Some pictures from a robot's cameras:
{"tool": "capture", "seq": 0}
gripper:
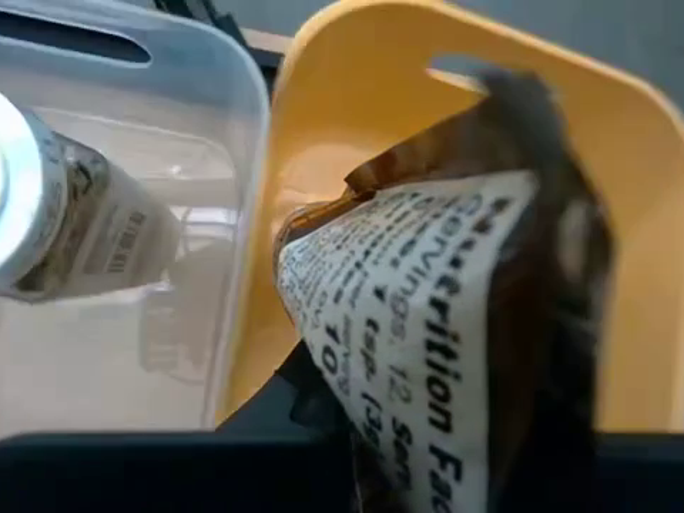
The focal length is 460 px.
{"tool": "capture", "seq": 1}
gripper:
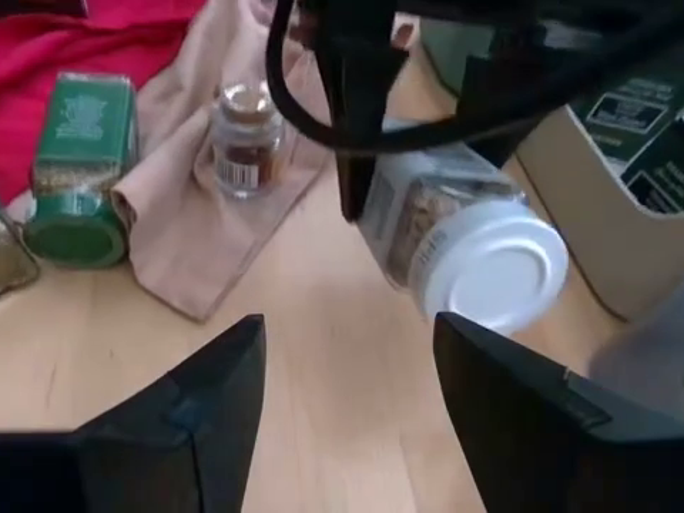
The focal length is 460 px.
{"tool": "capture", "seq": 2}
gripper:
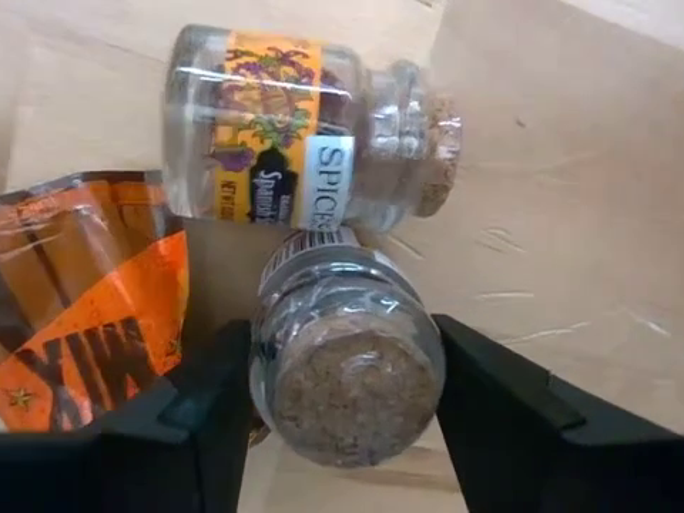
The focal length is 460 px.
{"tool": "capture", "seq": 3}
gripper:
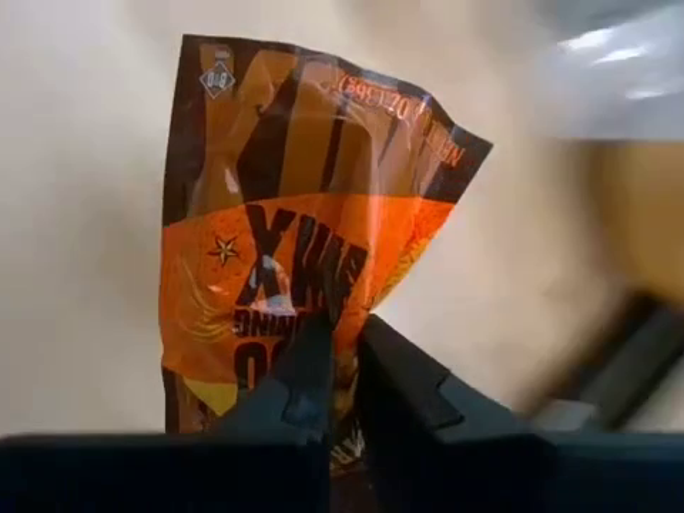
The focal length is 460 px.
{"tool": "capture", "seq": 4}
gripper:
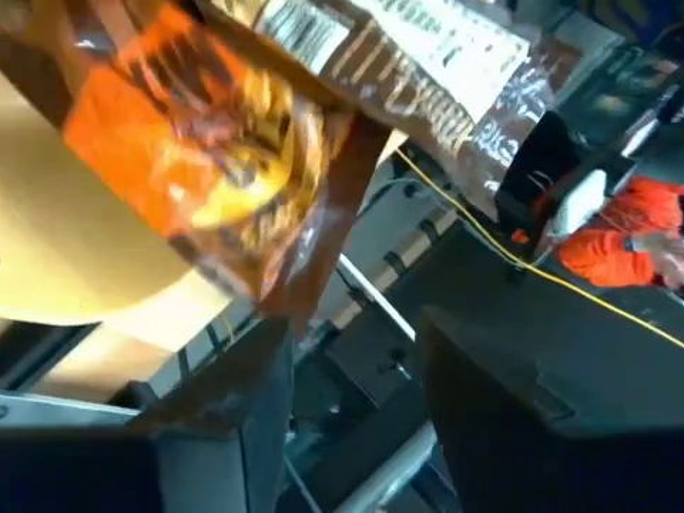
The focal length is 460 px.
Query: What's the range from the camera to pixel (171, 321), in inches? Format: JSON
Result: {"answer_in": 10.9}
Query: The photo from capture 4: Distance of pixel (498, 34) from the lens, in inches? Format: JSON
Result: {"answer_in": 5.0}
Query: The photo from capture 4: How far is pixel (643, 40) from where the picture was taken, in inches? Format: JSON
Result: {"answer_in": 77.4}
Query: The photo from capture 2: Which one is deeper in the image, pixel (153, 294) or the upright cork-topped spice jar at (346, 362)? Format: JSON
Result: {"answer": "pixel (153, 294)"}
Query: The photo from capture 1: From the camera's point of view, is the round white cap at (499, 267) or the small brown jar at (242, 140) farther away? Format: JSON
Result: {"answer": "small brown jar"}
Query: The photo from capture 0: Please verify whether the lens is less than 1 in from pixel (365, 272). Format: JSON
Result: {"answer": false}
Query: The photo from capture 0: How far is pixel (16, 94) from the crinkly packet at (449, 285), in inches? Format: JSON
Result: {"answer_in": 8.5}
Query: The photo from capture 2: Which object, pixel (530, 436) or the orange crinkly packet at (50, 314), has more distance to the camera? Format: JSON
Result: {"answer": "orange crinkly packet at (50, 314)"}
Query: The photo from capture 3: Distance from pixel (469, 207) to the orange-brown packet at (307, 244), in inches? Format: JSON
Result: {"answer_in": 7.0}
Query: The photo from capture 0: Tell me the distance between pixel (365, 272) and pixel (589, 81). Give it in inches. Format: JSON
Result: {"answer_in": 5.0}
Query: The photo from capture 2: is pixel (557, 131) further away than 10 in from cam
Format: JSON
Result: {"answer": false}
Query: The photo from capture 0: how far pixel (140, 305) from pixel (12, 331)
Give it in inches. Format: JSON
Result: {"answer_in": 2.1}
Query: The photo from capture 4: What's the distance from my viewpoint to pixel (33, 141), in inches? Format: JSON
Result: {"answer_in": 5.9}
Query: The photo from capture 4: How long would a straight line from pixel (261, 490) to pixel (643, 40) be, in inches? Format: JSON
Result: {"answer_in": 95.8}
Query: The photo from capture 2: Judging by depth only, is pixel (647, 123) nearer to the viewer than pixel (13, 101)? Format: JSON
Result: {"answer": false}
